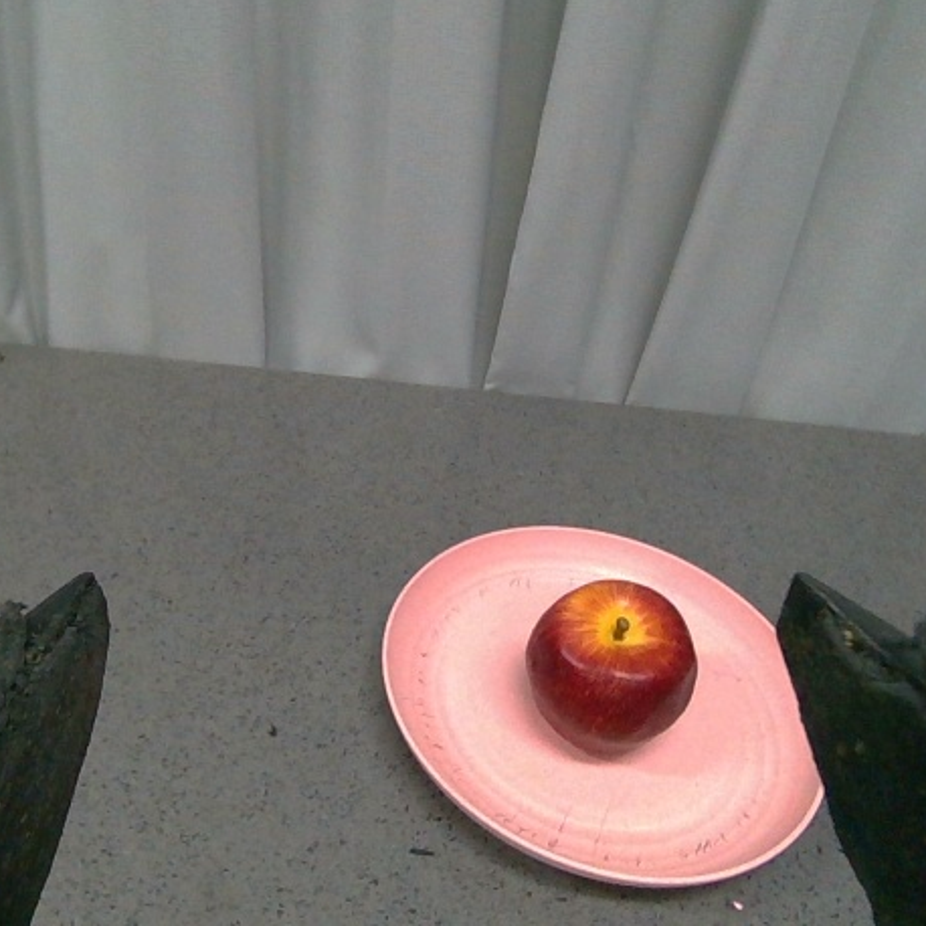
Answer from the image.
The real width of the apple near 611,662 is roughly 8 cm.
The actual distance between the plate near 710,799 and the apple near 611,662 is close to 9 cm.
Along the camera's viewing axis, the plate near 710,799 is 39 cm out.
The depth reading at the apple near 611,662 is 37 cm.
